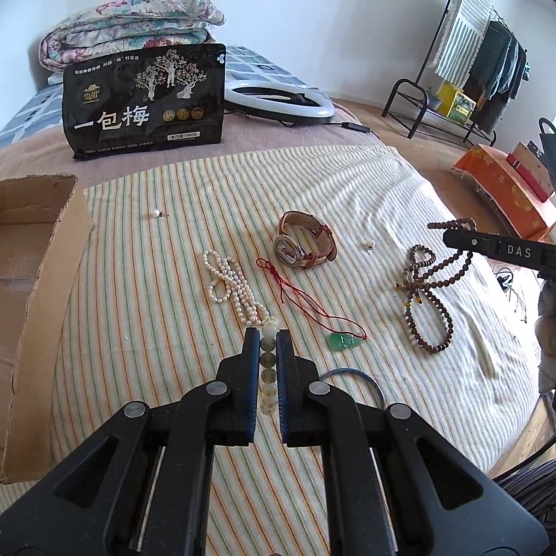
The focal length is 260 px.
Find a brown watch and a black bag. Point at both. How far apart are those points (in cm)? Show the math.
Brown watch: at (287, 249), depth ≈ 24.2 cm
Black bag: at (147, 99), depth ≈ 28.0 cm
Offset in the image plane ≈ 28.2 cm
Depth offset = 28.0 - 24.2 = 3.8 cm
Straight-line distance = √(offset in the image plane² + depth offset²) = √(28.2² + 3.8²) = 28.5 cm
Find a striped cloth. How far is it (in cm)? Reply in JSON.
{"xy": [144, 332], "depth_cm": 18.7}
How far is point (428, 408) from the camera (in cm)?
18.5
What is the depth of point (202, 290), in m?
0.22
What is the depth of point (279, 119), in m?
0.41
